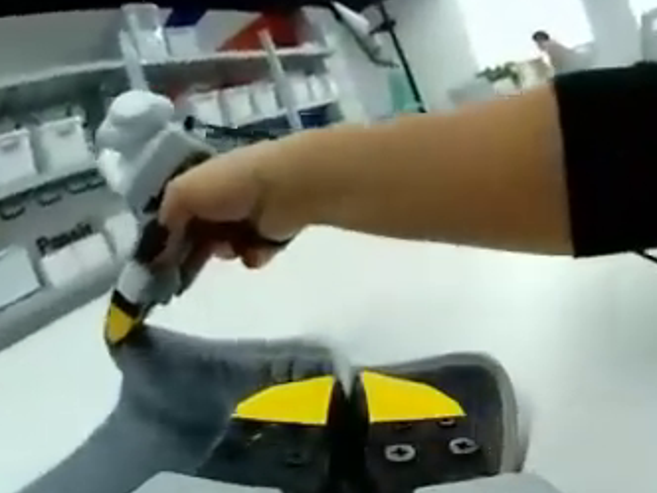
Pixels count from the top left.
Is the point at (x=208, y=311) nearer than 0.25 m to the camera or not? Reply YES or NO.
Answer: NO.
Measure the straight-line distance from the point at (x=4, y=181) to the point at (x=588, y=292). Use meters. No need to be exact. Reply in plain English.
Answer: The vector from the point at (x=4, y=181) to the point at (x=588, y=292) has a length of 2.2 m.
At what distance from the camera does the point at (x=10, y=26) appear? Use meters. No need to be exact. Reply in plain English.
Answer: The distance from the camera to the point at (x=10, y=26) is 2.0 m.
Of the two, the point at (x=588, y=292) and the point at (x=4, y=181), which one is farther back? Reply in plain English.
Answer: Measured from the camera, the farther of the point at (x=588, y=292) and the point at (x=4, y=181) is the point at (x=4, y=181).
From the camera, how far is the point at (x=420, y=341)? Use meters. No need to be exact. Reply in plain English.
Answer: The point at (x=420, y=341) lies at roughly 0.3 m from the camera.
